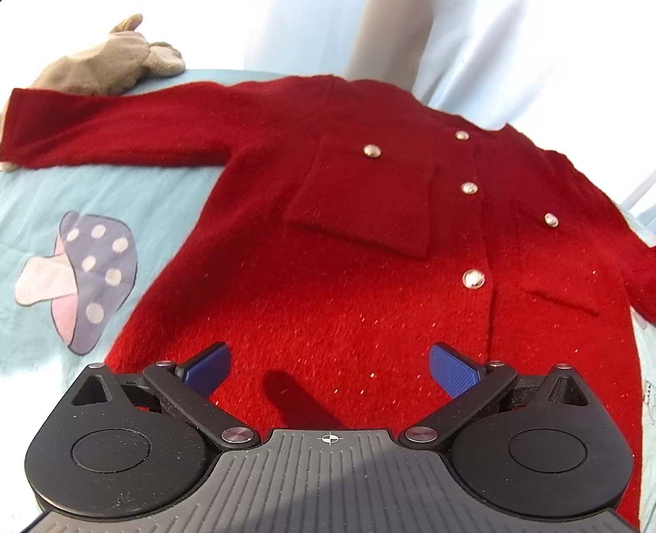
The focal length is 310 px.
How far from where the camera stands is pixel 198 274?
0.704 feet

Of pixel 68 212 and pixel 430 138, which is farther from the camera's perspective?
pixel 430 138

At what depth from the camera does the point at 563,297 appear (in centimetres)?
24.7

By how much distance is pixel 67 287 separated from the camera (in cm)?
20.0

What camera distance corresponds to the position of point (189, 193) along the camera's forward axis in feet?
0.907

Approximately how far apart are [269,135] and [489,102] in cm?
38.1

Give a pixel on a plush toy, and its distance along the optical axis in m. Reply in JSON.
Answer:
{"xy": [107, 65], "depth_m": 0.318}

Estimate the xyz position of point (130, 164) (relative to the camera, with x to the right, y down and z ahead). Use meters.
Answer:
(-0.224, -0.116, 0.291)

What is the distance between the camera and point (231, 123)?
328mm

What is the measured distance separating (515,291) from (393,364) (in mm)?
140

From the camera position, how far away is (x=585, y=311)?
0.794ft

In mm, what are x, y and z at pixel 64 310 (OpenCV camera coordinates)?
(-218, 36, 189)

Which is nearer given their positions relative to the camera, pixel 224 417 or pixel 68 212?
pixel 224 417

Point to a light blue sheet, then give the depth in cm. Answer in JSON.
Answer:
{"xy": [79, 194], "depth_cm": 25.9}

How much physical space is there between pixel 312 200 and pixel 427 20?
0.353 m

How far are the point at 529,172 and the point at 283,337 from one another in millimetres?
394

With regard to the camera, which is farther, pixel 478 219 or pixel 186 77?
pixel 186 77

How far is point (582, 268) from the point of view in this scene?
10.77 inches

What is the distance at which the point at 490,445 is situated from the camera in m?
0.053

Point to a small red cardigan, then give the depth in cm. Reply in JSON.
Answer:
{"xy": [348, 286], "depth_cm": 23.1}
